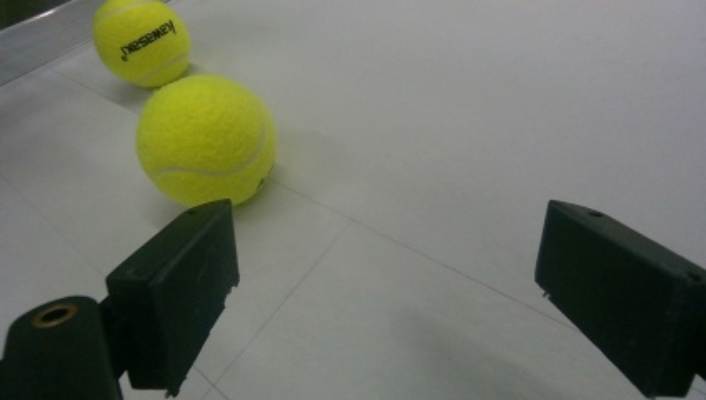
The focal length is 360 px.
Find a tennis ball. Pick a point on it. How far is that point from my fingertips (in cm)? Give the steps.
Where the fingertips would meet: at (380, 227), depth ≈ 11.2 cm
Tennis ball: at (207, 137), depth ≈ 15.6 cm
Ahead = object depth − fingertip depth = 15.6 − 11.2 = 4.4 cm
Right of the fingertips ≈ -7.2 cm
Down from the fingertips ≈ -3.6 cm
Total distance = √(ahead² + right² + down²) = √(4.4² + (-7.2)² + (-3.6)²) = 9.2 cm
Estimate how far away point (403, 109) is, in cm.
23.4
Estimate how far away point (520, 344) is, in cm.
13.5
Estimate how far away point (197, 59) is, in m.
0.322
